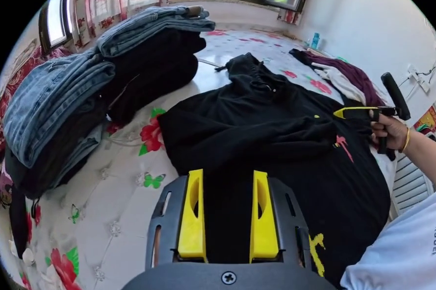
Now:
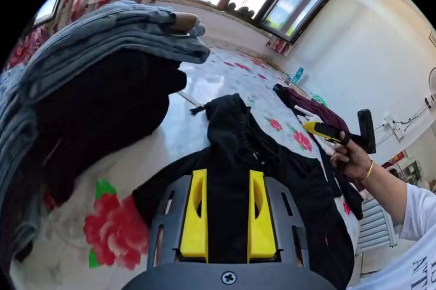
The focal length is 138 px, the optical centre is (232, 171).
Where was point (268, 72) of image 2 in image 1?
[284, 41]
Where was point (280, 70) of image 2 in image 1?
[298, 39]
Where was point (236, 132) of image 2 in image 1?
[252, 75]
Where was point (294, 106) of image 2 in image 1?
[312, 63]
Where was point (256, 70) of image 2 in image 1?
[271, 41]
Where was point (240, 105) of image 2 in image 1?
[252, 60]
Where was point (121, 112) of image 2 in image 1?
[167, 67]
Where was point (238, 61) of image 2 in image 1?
[252, 37]
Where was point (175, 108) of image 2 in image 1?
[204, 70]
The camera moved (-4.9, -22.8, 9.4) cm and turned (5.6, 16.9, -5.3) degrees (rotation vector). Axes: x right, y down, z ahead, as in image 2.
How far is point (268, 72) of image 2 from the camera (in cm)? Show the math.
In image 1: (284, 41)
Lens distortion: too large to triangulate
Depth by eye ≈ 143.1 cm
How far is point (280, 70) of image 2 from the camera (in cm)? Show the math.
In image 1: (298, 39)
Lens distortion: too large to triangulate
Depth by eye ≈ 187.5 cm
